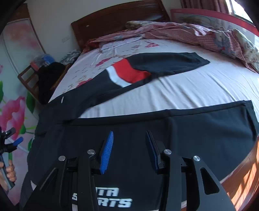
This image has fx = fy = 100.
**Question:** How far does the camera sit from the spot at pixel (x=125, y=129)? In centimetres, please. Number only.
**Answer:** 22.0

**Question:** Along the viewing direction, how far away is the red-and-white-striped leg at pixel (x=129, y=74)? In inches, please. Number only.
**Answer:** 13.8

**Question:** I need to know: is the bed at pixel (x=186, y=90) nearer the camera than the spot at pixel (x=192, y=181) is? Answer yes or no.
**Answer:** No.

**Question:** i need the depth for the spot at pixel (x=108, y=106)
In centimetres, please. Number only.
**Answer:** 29.3

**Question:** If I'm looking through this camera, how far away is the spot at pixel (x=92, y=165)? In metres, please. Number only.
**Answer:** 0.065

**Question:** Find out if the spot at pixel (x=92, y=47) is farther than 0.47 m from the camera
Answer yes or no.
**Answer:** Yes.

